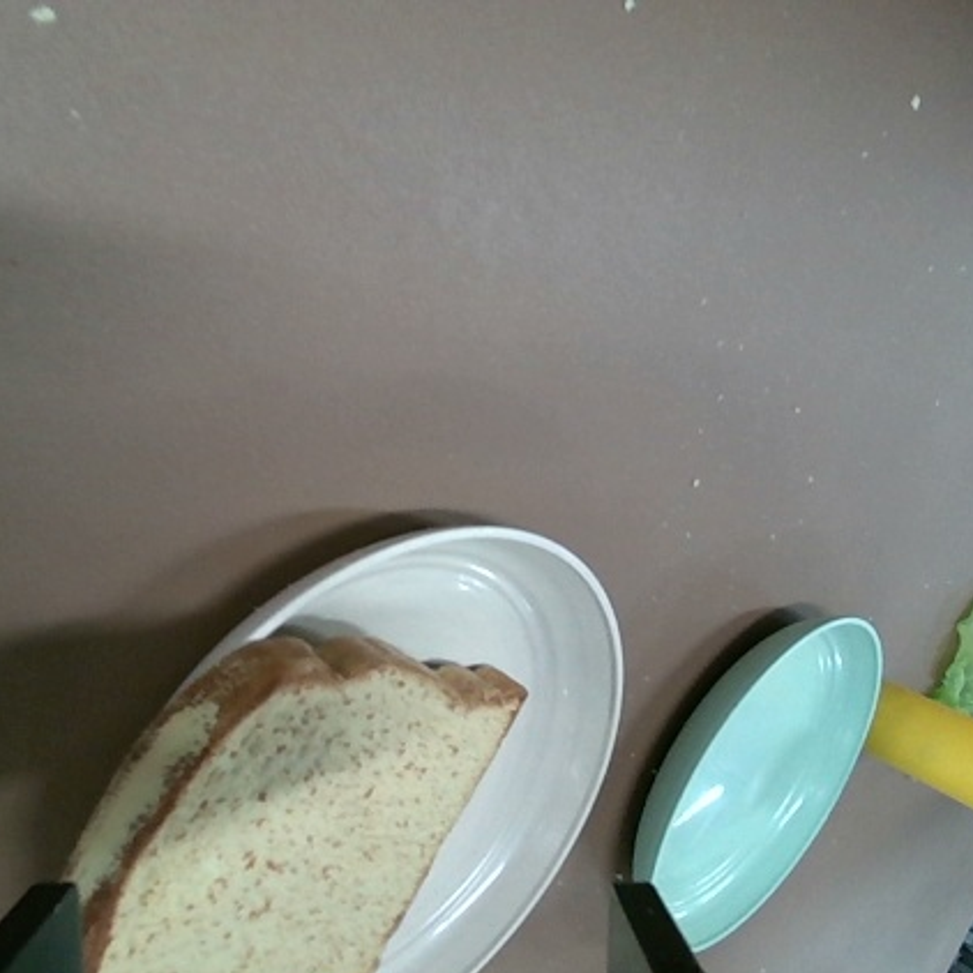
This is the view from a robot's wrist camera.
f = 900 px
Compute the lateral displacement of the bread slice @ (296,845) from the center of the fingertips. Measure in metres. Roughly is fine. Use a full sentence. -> The horizontal offset in the image from the tool tip to the bread slice @ (296,845) is 0.02m to the left.
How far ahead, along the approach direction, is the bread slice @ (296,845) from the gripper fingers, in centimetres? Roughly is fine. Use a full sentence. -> The approach-axis offset between the TCP and the bread slice @ (296,845) is 7cm.
